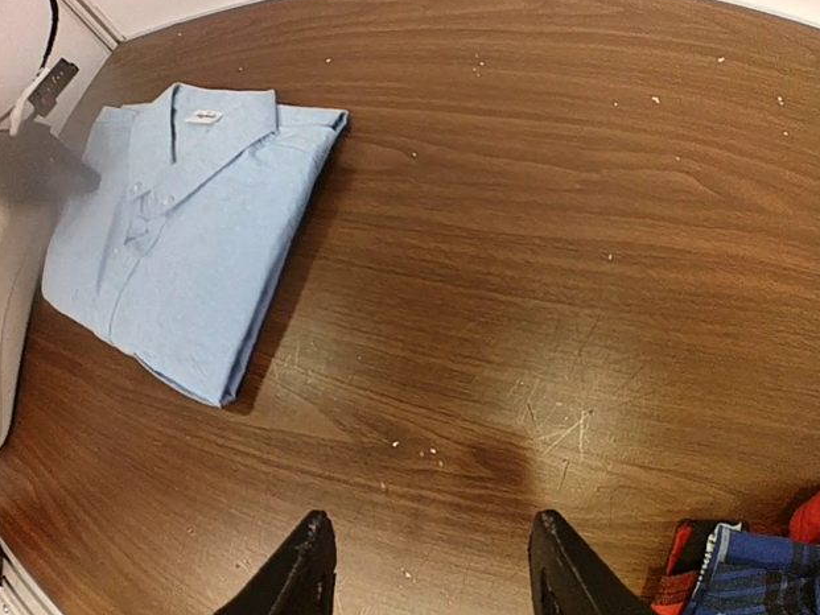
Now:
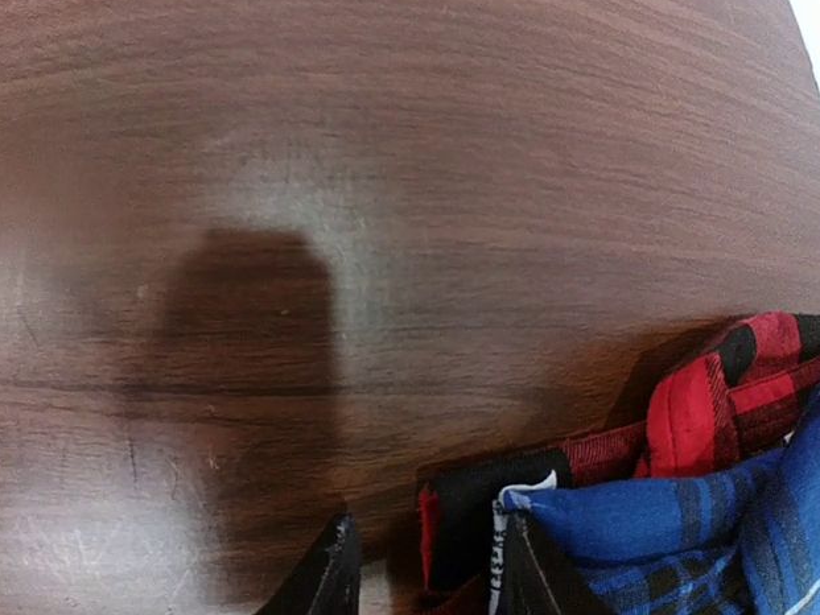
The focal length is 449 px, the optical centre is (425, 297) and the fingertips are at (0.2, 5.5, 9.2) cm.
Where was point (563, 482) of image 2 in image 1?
[745, 528]
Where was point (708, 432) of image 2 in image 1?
[819, 526]
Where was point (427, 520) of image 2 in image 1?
[678, 541]
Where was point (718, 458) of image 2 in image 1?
out of view
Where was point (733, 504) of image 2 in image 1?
out of view
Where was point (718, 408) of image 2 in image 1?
out of view
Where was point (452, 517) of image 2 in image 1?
[690, 541]
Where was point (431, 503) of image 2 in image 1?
[682, 532]
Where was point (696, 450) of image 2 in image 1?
[812, 535]
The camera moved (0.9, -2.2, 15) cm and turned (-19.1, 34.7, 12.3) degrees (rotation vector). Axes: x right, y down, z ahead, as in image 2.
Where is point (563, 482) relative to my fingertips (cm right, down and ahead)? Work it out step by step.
Same point in image 1: (745, 528)
Lens distortion: too large to triangulate
Depth ≈ 10.1 cm
Right of the camera ≈ 3.4 cm
Down from the camera ≈ 4.6 cm
From the fingertips = (right, down, depth) − fingertips = (3.4, 4.6, 10.1) − (0.2, 5.5, 9.2) = (3.2, -0.9, 0.9) cm
Between the fingers? maybe
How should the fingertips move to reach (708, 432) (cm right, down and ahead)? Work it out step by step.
Same point in image 1: (819, 526)
Lens distortion: too large to triangulate
Depth ≈ 9.8 cm
Right of the camera ≈ 7.5 cm
Down from the camera ≈ 3.6 cm
From the fingertips = (right, down, depth) − fingertips = (7.5, 3.6, 9.8) − (0.2, 5.5, 9.2) = (7.3, -1.9, 0.6) cm
Between the fingers? no
